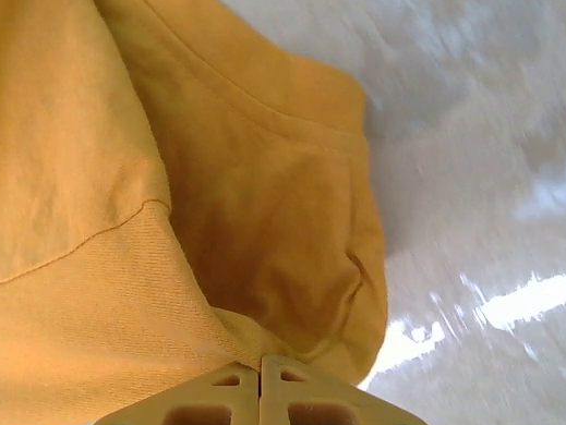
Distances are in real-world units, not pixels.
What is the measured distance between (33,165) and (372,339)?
0.397 feet

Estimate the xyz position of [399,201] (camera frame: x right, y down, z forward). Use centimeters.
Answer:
(3.4, -0.3, 12.8)

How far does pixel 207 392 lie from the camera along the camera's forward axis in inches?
2.90

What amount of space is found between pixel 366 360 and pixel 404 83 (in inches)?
3.18

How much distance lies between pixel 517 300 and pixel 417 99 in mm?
65

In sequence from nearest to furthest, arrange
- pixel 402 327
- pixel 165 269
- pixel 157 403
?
pixel 157 403 < pixel 165 269 < pixel 402 327

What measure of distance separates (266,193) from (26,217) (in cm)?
8.0

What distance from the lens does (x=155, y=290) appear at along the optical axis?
4.43 inches

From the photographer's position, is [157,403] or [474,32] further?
[474,32]

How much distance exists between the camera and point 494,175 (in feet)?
0.397

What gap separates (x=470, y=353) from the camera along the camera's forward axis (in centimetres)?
13.3

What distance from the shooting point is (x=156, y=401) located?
0.070 meters

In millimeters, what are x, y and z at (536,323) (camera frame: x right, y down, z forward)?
(73, 32, 127)

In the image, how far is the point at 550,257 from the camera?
122 mm

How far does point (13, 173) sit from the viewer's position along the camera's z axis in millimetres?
139

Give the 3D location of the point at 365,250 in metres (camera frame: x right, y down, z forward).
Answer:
(0.024, 0.011, 0.128)

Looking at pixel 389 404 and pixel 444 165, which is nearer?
pixel 389 404

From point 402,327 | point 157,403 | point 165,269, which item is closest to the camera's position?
point 157,403

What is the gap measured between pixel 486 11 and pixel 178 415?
0.118 meters

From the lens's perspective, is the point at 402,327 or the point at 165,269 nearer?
the point at 165,269

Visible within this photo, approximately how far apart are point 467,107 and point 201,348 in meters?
0.095

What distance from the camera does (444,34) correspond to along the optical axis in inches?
4.59

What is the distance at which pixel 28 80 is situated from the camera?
133 millimetres
